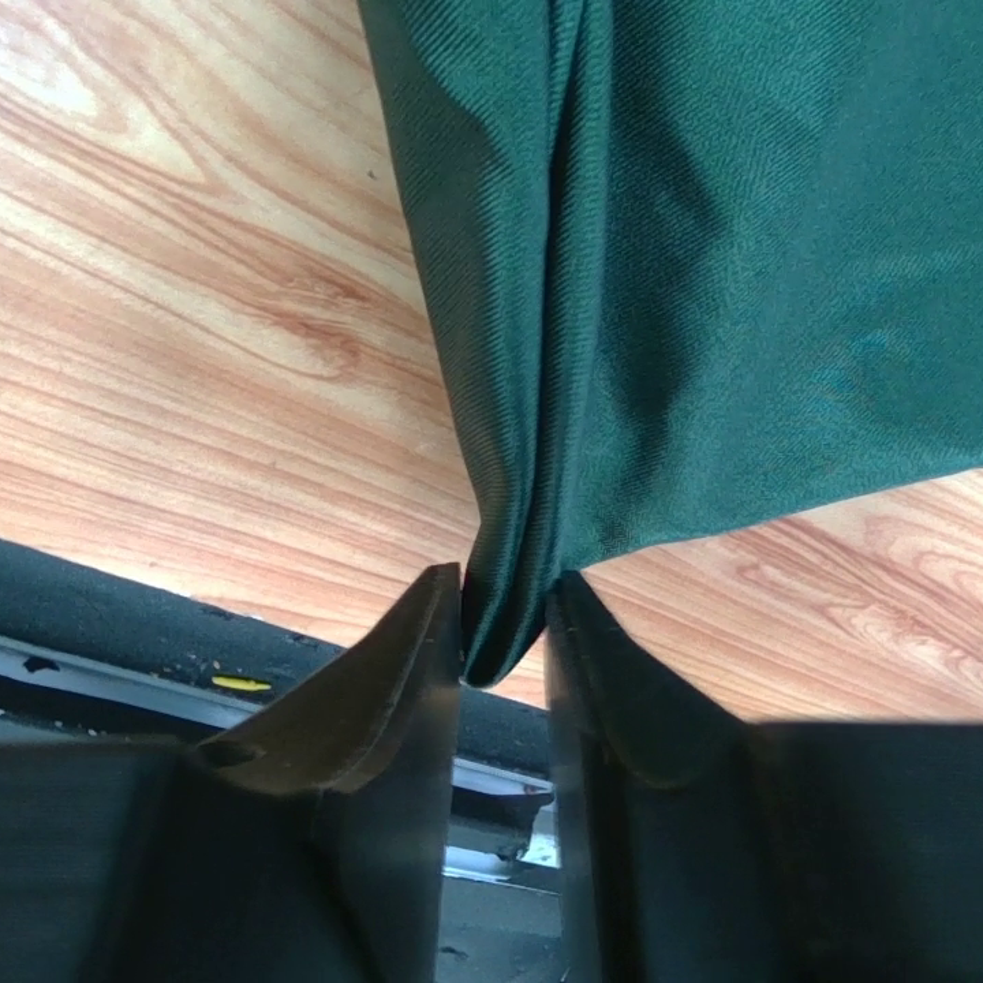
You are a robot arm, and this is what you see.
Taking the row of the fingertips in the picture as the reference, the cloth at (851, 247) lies above it.
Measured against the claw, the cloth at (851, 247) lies right.
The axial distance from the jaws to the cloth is 48 mm.
